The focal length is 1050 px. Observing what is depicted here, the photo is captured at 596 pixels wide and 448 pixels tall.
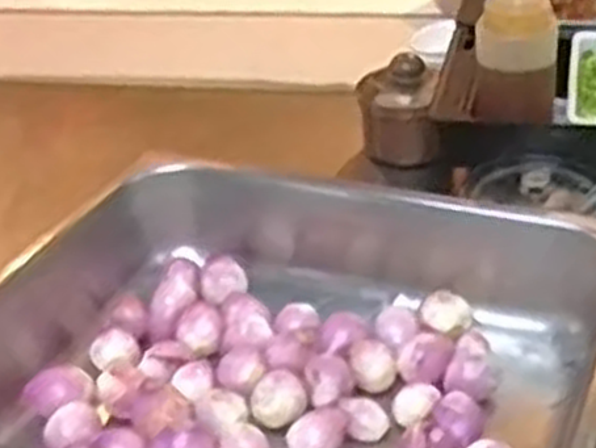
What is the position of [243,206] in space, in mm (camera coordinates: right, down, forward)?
(-35, -11, 668)

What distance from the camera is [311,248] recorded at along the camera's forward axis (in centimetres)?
67.3

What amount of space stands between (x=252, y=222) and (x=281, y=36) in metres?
0.484

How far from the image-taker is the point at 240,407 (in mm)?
518

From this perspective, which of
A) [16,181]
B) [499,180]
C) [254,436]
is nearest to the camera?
[254,436]

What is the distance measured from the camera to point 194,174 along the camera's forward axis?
65.2 cm

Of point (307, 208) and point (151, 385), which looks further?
point (307, 208)

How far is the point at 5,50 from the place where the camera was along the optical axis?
3.559ft

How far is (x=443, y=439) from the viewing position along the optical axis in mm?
485

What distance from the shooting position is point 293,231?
0.671 meters

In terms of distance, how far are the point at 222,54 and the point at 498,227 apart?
556 millimetres

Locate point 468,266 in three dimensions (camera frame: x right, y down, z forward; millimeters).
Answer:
(100, 25, 612)

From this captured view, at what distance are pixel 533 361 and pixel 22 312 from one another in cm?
28.2

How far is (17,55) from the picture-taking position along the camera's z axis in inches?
42.53

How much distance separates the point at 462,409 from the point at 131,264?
0.788 ft

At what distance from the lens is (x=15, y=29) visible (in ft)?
3.664

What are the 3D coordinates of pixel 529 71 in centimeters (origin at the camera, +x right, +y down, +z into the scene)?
(14.0, -9.2, 62.6)

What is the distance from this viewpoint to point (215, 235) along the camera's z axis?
0.676 meters

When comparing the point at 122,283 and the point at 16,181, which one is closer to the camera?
the point at 122,283

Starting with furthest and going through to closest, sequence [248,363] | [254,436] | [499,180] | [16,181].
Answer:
[16,181], [499,180], [248,363], [254,436]

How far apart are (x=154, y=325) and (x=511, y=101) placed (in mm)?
255

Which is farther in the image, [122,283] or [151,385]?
[122,283]

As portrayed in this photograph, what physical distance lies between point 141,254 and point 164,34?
0.532m
